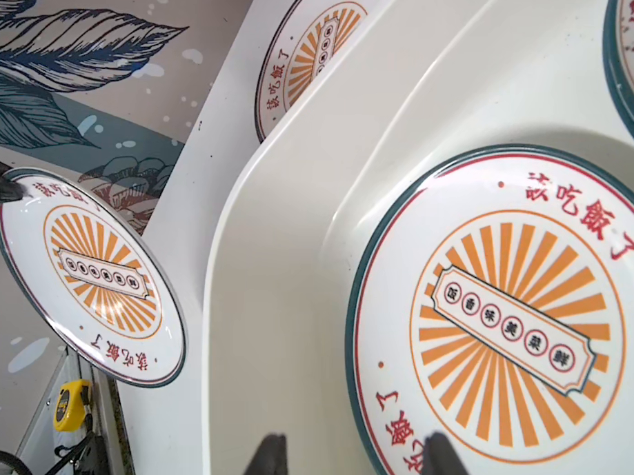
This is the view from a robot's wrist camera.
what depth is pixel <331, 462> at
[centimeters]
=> Somewhere near 28.3 centimeters.
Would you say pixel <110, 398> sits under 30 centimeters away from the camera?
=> no
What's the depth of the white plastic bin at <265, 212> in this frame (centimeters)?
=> It's 30.1 centimeters away.
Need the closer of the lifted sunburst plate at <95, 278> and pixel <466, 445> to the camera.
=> Pixel <466, 445> sits closer.
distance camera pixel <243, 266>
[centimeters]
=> I'd estimate 30.2 centimeters.
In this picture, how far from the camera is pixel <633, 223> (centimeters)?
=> 18.4 centimeters.
